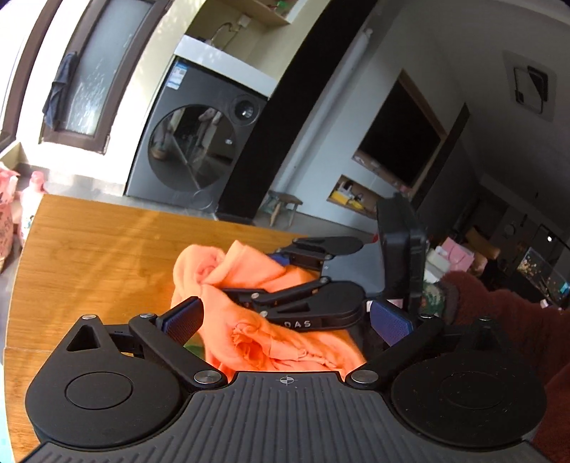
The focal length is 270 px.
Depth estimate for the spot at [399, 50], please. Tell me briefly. It's about 215 cm away.
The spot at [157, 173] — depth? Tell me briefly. I'd say 138 cm.
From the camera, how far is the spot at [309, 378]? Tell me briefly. Maybe 6 cm.
